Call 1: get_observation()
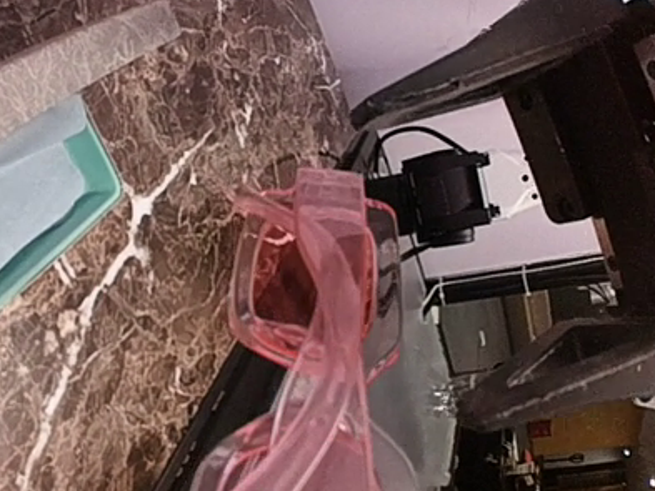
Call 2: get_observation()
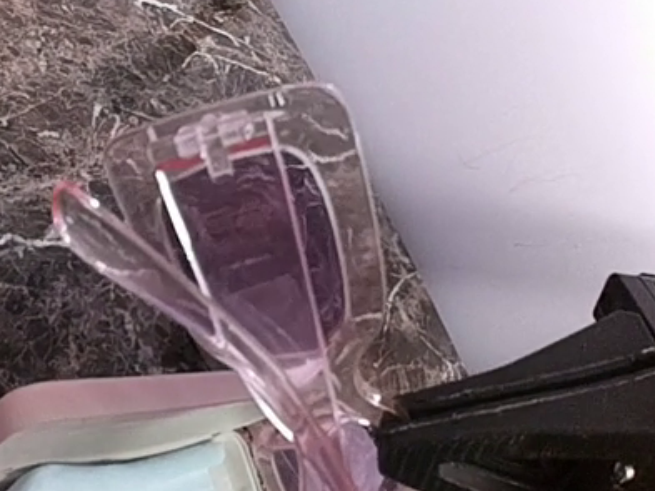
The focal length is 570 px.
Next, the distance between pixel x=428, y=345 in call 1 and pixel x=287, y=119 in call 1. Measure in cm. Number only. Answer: 46.2
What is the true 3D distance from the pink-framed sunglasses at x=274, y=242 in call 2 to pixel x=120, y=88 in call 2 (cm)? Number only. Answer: 34.3
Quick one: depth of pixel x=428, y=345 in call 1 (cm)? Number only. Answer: 83.2
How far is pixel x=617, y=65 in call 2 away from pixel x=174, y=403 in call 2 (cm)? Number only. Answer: 63.2
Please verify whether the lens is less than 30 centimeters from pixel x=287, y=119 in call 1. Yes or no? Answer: no
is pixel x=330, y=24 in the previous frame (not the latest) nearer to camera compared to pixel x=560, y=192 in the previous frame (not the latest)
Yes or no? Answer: no
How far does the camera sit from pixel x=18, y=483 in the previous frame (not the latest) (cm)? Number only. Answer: 19.2
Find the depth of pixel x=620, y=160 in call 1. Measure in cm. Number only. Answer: 16.4
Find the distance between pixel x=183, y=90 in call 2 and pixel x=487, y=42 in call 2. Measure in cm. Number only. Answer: 41.0
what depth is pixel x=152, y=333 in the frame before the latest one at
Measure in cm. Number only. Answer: 29.0
